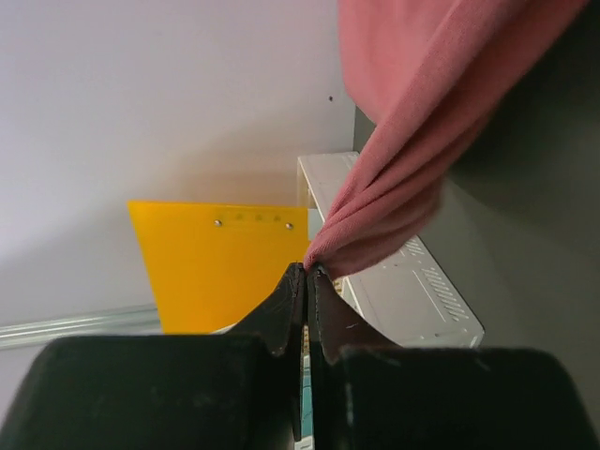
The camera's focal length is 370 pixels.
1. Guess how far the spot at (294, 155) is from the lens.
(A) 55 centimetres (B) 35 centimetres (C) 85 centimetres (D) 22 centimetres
(A) 55 centimetres
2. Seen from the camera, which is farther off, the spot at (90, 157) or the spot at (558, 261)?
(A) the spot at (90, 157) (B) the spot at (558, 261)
(A) the spot at (90, 157)
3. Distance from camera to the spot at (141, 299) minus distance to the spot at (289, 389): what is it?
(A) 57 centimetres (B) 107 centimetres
(A) 57 centimetres
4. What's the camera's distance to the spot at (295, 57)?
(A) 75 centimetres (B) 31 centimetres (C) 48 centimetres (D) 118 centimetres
(C) 48 centimetres
